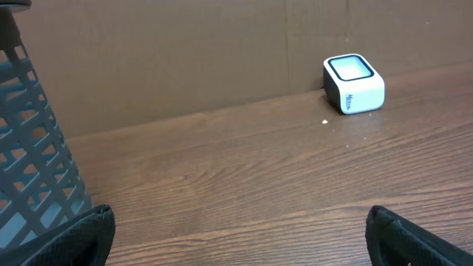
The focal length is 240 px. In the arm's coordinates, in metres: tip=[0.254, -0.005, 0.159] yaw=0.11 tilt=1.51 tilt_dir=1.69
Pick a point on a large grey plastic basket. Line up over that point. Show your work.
Large grey plastic basket: pixel (45, 198)
Going straight down, the gripper lands: below the picture
Error right in the picture ~ -0.196 m
Error up in the picture ~ 0.101 m
Picture right, in the arm's axes = (cos(yaw), sin(yaw)) = (cos(0.11), sin(0.11)) = (0.994, 0.110)
Picture up, in the arm's axes = (-sin(yaw), cos(yaw)) = (-0.110, 0.994)
Move = error right * picture right + error up * picture up = -0.196 * (0.994, 0.110) + 0.101 * (-0.110, 0.994) = (-0.206, 0.079) m
Goal = tip + move = (0.254, -0.005) + (-0.206, 0.079) = (0.048, 0.074) m
Length of the move = sqrt((-0.206)**2 + 0.079**2) = 0.221 m
Lined up to begin with (within 0.02 m)? 0.221 >= 0.02, so no
